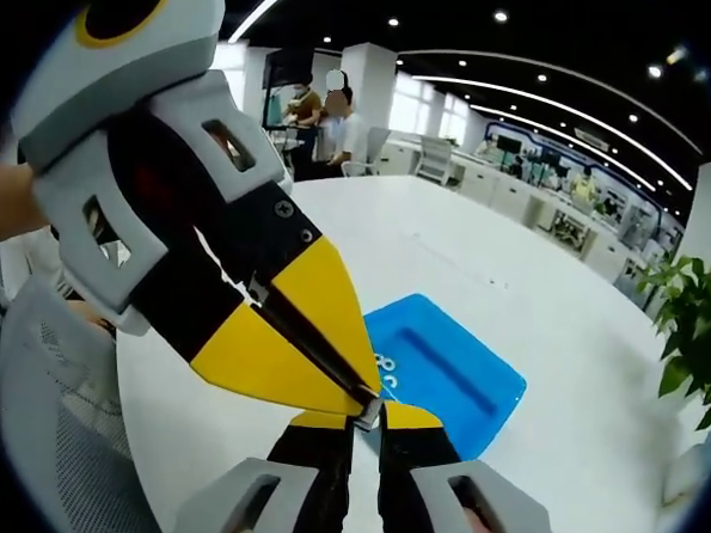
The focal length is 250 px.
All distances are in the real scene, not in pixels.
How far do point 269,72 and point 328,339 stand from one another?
2020mm

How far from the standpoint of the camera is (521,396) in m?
0.178

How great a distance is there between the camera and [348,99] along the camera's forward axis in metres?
1.811

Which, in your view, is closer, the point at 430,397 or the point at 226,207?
the point at 226,207

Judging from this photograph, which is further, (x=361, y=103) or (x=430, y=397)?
(x=361, y=103)

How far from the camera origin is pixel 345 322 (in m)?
0.068

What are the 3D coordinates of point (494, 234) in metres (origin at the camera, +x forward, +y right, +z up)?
(0.660, 0.406, 0.097)

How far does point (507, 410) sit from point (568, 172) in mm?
5243

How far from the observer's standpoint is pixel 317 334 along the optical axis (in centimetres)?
6.6

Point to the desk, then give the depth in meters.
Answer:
[480,261], 0.506 meters

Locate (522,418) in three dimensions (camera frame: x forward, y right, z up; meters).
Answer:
(0.206, 0.194, -0.176)

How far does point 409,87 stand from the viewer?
4.132 m

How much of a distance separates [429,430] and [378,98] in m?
4.611

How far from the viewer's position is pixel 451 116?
15.935 ft

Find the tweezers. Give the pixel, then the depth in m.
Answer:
[367, 411], 0.071 m

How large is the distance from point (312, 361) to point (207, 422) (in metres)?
0.209

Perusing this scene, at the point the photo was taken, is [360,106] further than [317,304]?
Yes

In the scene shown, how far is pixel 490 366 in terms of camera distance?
0.222 metres

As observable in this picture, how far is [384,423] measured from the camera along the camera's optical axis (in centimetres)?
8.1
